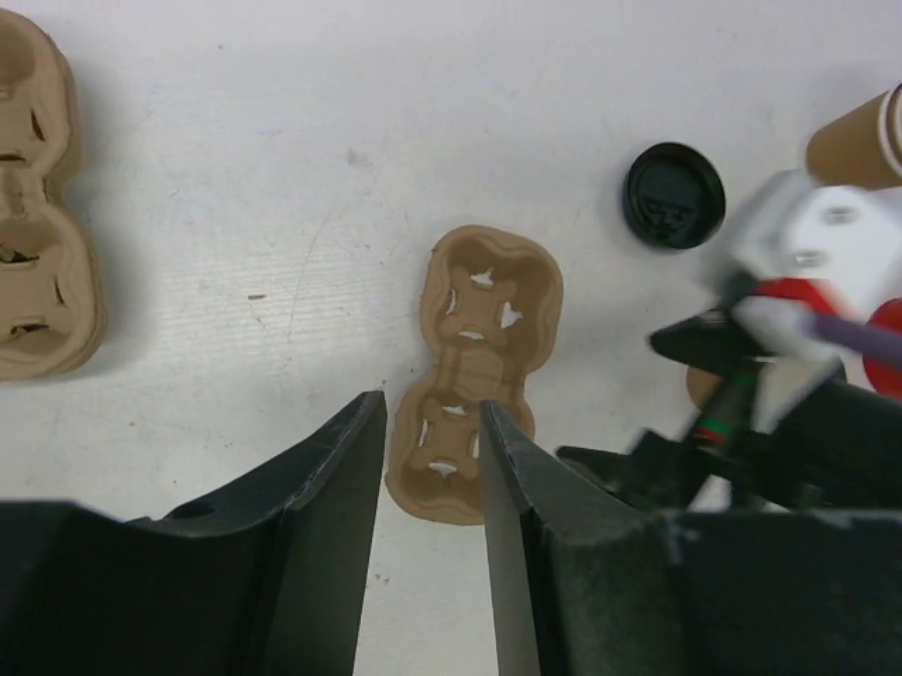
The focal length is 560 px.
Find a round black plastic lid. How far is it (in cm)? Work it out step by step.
Pixel: (674, 200)
Edges: (674, 142), (674, 248)
Apparent size = 248 - 142 = 106 px
True size ≈ 8.9 cm
Distance = focal length × true size / apparent size = 560 × 8.9 / 106 = 47.0 cm
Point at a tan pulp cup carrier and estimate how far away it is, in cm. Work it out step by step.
Pixel: (51, 299)
Edges: (52, 42), (52, 372)
Apparent size = 372 - 42 = 330 px
True size ≈ 19.1 cm
Distance = focal length × true size / apparent size = 560 × 19.1 / 330 = 32.4 cm
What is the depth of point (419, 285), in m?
0.435
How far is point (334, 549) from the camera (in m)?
0.091
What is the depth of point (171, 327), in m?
0.394
